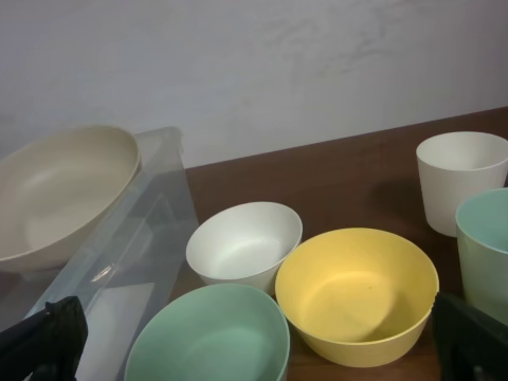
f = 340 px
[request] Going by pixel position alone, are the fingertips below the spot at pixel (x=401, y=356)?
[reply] No.
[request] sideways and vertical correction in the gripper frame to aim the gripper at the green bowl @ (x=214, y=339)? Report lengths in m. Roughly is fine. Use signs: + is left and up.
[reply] [0.03, -0.17]
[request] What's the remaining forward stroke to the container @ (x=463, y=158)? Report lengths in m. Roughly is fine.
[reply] 0.26
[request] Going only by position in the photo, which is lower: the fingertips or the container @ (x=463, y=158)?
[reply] The fingertips.
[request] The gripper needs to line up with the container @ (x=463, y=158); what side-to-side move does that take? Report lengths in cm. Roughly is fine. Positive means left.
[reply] -21
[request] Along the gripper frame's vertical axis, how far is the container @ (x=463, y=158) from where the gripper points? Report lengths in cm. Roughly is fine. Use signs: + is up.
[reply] -4
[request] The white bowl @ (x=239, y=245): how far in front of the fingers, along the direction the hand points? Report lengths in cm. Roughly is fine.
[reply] 27
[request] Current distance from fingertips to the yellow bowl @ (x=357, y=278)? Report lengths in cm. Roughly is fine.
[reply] 25
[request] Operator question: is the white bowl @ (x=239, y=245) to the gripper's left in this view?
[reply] Yes.
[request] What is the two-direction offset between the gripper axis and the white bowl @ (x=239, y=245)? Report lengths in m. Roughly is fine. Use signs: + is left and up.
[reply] [0.01, -0.15]
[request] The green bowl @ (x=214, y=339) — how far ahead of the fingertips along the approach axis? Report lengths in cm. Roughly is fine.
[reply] 14
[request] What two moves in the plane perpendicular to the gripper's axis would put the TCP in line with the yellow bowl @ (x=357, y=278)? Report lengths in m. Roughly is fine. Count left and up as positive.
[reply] [-0.10, -0.14]
